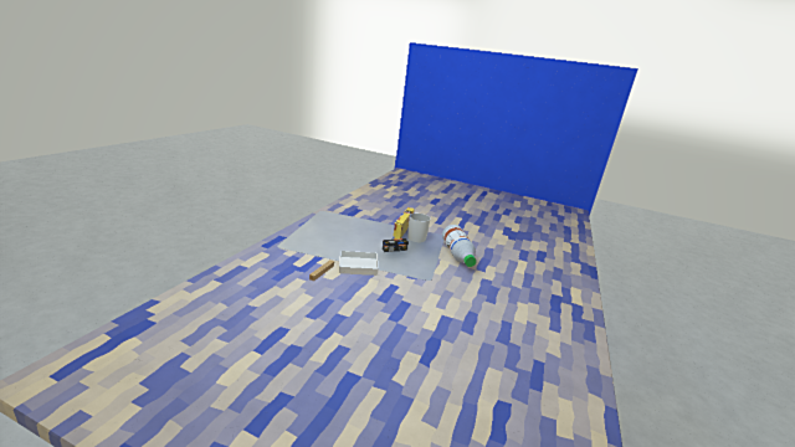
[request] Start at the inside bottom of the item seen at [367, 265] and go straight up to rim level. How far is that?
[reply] 1.7 centimetres.
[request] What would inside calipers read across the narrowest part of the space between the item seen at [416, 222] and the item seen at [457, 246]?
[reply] 4.2 centimetres.
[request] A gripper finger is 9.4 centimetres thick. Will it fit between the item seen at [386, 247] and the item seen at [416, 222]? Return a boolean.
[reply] False
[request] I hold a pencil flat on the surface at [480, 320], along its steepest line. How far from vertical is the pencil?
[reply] 90°.
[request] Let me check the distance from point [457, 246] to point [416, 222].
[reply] 14.9 centimetres.
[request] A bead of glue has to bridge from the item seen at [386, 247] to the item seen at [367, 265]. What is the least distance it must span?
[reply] 4.9 centimetres.
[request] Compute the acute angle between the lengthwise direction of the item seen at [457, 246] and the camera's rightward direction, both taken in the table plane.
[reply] 81°.
